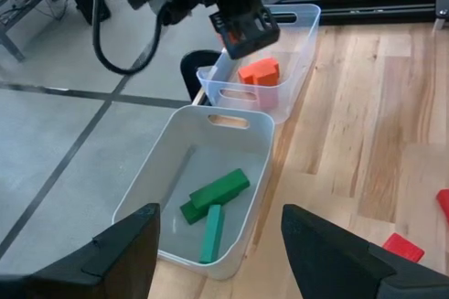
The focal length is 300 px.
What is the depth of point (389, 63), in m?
0.456
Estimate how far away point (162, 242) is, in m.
0.381
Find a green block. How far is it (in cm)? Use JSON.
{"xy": [220, 191], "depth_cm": 37.0}
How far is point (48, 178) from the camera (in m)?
1.927
